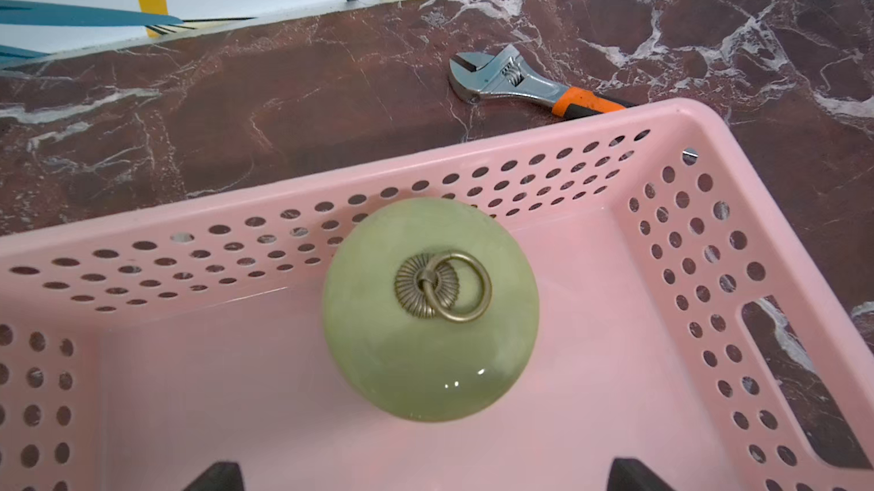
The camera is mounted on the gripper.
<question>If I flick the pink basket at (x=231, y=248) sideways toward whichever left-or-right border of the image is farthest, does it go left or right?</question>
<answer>Right</answer>
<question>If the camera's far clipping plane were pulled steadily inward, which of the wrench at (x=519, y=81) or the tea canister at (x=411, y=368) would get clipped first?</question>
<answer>The wrench</answer>
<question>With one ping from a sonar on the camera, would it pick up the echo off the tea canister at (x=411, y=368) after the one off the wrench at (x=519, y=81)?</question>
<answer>No</answer>
